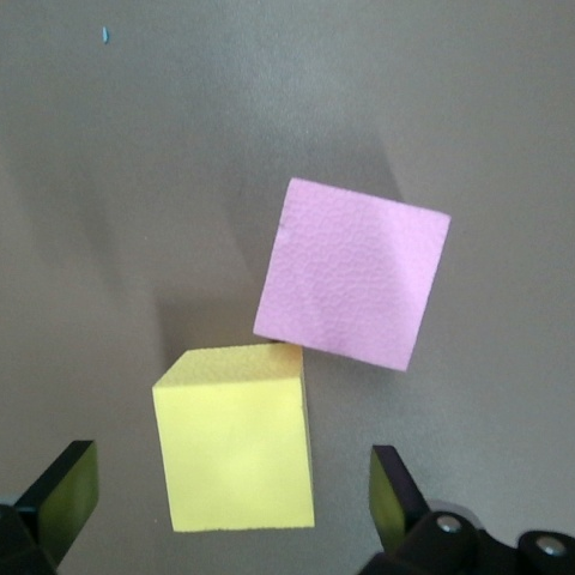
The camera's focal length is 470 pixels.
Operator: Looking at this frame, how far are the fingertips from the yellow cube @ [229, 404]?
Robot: 2.7 cm.
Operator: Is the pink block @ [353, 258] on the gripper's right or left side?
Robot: Right.
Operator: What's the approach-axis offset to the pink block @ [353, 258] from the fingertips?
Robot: 1.2 cm.
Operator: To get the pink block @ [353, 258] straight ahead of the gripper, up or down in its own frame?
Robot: Up.
